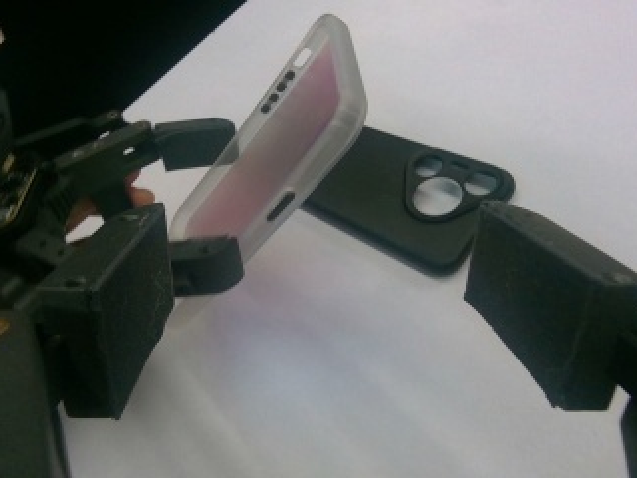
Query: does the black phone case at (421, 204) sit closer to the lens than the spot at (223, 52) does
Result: Yep.
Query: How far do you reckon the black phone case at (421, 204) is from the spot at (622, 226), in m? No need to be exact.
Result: Approx. 0.10 meters.
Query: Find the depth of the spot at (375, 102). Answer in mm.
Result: Approx. 347 millimeters.
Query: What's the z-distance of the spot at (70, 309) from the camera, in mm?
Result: Approx. 65 millimeters.
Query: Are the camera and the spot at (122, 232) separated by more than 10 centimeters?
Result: Nope.
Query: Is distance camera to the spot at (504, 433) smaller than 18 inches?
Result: Yep.
